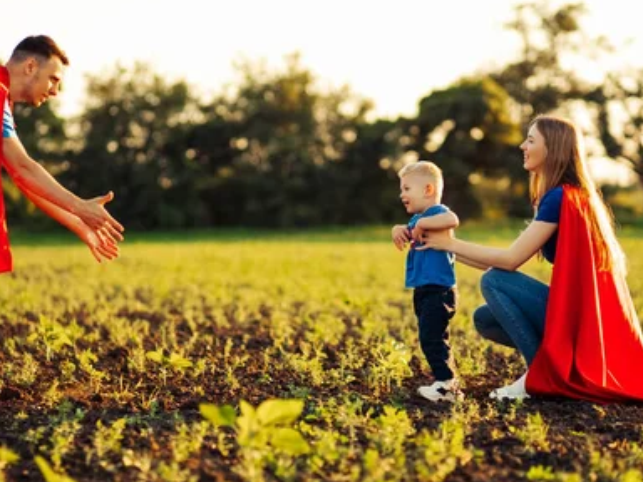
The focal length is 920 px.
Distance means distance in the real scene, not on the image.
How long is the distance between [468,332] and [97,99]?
135 ft

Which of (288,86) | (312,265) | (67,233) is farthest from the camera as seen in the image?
(288,86)

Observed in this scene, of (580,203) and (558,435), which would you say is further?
(580,203)

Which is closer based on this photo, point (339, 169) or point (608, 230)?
point (608, 230)

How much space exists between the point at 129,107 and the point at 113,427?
143ft

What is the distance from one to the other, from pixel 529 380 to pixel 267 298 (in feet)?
21.7

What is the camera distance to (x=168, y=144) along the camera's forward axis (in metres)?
46.7

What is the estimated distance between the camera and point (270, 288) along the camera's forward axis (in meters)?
13.3

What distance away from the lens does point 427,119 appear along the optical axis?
4427 cm

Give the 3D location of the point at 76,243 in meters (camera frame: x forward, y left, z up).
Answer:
(32.54, 8.70, -0.09)

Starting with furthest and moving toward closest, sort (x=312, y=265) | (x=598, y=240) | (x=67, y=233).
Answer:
1. (x=67, y=233)
2. (x=312, y=265)
3. (x=598, y=240)

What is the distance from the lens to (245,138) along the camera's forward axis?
4754cm

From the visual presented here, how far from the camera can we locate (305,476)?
389 centimetres

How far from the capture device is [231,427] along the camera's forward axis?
15.8 ft

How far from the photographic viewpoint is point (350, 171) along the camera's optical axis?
44.7 meters

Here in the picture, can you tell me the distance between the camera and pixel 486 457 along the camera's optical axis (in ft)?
13.9

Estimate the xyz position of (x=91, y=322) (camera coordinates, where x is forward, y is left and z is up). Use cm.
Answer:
(944, 237, -84)

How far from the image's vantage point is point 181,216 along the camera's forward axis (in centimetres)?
4389

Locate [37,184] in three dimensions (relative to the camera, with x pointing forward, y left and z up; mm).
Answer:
(5379, 1661, 328)

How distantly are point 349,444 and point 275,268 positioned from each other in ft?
43.2

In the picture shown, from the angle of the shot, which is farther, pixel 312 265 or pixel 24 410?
pixel 312 265

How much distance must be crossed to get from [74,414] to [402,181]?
7.87 ft

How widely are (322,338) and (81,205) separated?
3.21 m
